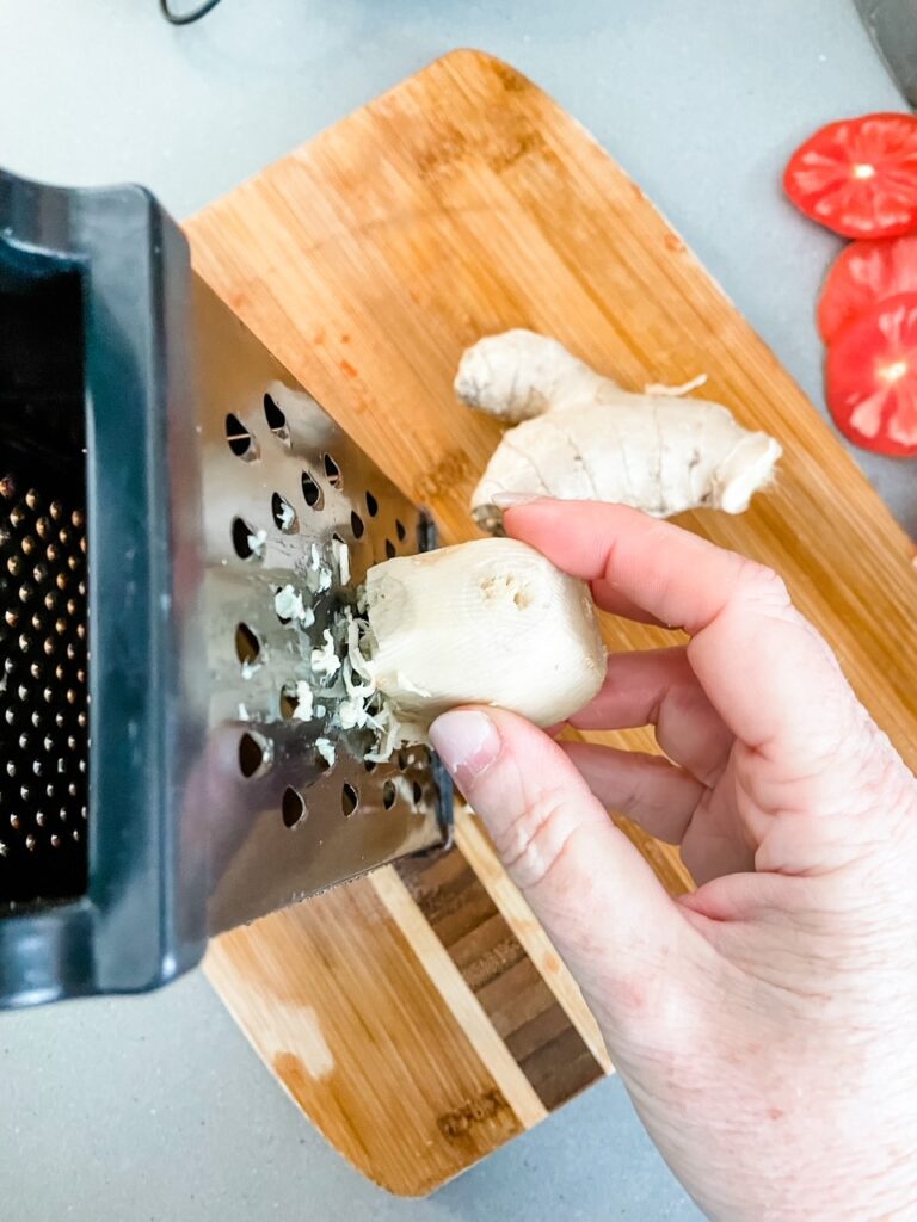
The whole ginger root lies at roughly 0.40 meters from the camera.
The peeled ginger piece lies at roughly 0.28 meters from the camera.
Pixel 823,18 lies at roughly 0.52 meters from the camera.
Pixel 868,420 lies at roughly 0.46 meters from the camera.
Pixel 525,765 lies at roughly 0.28 meters from the camera.
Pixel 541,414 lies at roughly 0.42 meters from the camera.
